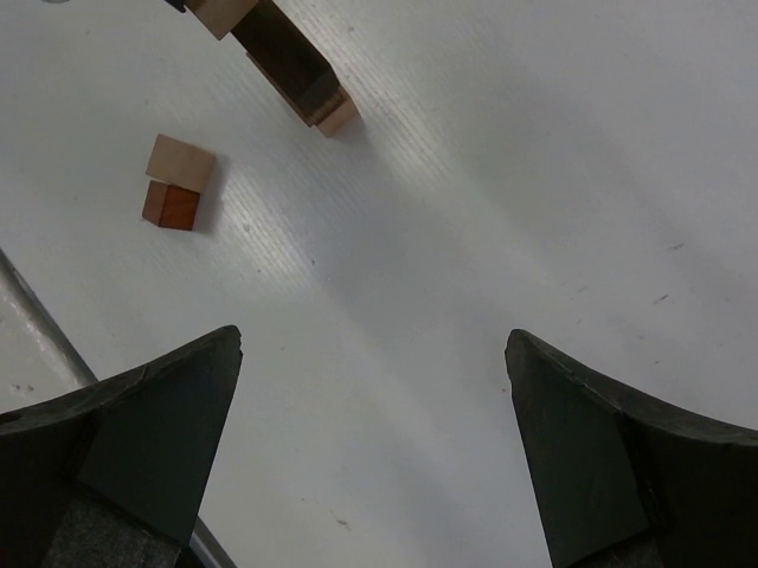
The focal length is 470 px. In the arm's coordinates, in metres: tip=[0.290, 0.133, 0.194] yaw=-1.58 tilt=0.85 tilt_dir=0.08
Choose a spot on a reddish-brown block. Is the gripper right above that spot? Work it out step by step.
Reddish-brown block: at (169, 204)
Going straight down, the gripper lands at: (411, 300)
Error right in the image ≈ -0.161 m
Error up in the image ≈ 0.067 m
Image right, in the arm's axes = (cos(yaw), sin(yaw)) = (cos(-1.58), sin(-1.58)) = (-0.009, -1.000)
Image up, in the arm's axes = (-sin(yaw), cos(yaw)) = (1.000, -0.009)
Move = error right × image right + error up × image up = -0.161 × (-0.009, -1.000) + 0.067 × (1.000, -0.009) = (0.068, 0.160) m
Target = tip + move = (0.290, 0.133) + (0.068, 0.160) = (0.358, 0.293) m
Distance to move = √(0.068² + 0.160²) = 0.174 m
Lined up (within 0.02 m)? 0.174 ≥ 0.02, so no
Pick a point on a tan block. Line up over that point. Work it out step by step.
Tan block: at (178, 162)
Going straight down, the gripper lands at: (411, 300)
Error right in the image ≈ -0.158 m
Error up in the image ≈ 0.096 m
Image right, in the arm's axes = (cos(yaw), sin(yaw)) = (cos(-1.58), sin(-1.58)) = (-0.009, -1.000)
Image up, in the arm's axes = (-sin(yaw), cos(yaw)) = (1.000, -0.009)
Move = error right × image right + error up × image up = -0.158 × (-0.009, -1.000) + 0.096 × (1.000, -0.009) = (0.097, 0.157) m
Target = tip + move = (0.290, 0.133) + (0.097, 0.157) = (0.387, 0.290) m
Distance to move = √(0.097² + 0.157²) = 0.185 m
Lined up before the move (within 0.02 m)? 0.185 ≥ 0.02, so no
